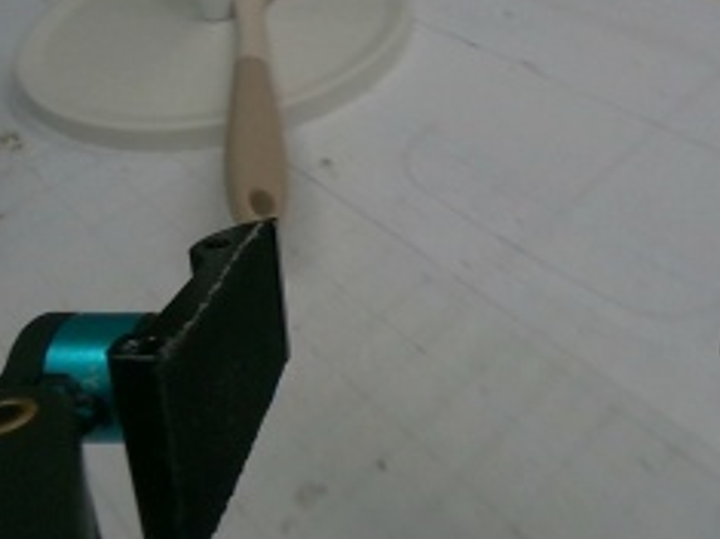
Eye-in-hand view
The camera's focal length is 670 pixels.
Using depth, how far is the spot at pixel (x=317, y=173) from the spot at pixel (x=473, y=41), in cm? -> About 12.8 centimetres
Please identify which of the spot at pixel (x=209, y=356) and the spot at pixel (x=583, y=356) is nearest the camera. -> The spot at pixel (x=209, y=356)
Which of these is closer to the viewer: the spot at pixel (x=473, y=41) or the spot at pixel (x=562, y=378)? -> The spot at pixel (x=562, y=378)
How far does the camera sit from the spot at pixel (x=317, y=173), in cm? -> About 28.5 centimetres
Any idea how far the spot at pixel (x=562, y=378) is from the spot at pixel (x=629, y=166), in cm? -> About 10.9 centimetres
